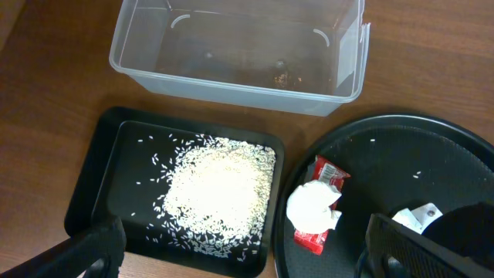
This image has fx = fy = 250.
Does pushing the gripper 30 cm ahead make its fingertips overshoot the red-printed wrapper? Write 1 for yes and 0 for no.
1
In the picture, would the shallow black tray at [109, 194] be moved right or left to get to the red-printed wrapper?
right
Looking at this image, if the gripper moves 9 cm forward, will the fingertips travel beyond the shallow black tray at [109, 194]? Write 1 for yes and 0 for no.
0
